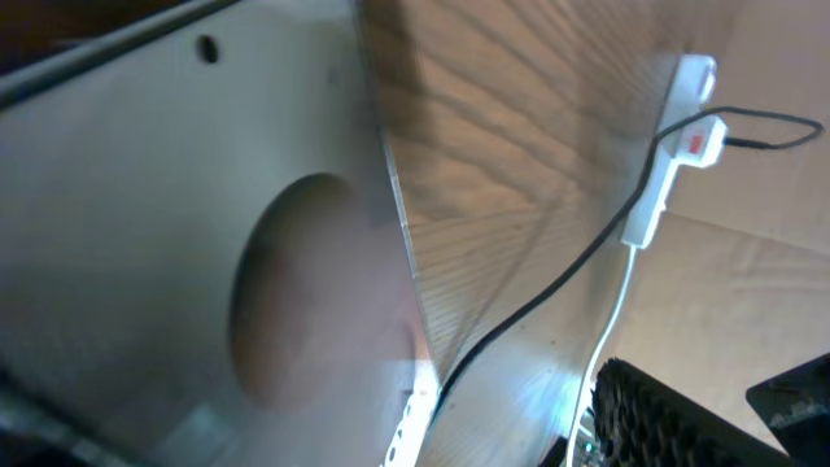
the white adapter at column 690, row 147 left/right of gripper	Right.
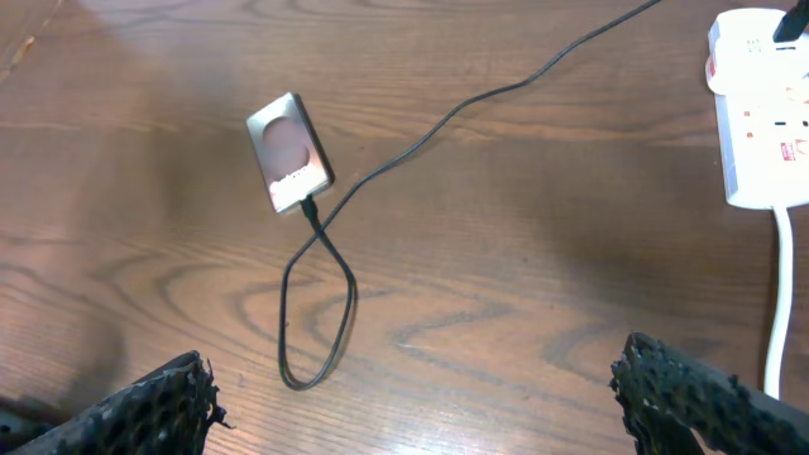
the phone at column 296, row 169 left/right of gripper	Left.
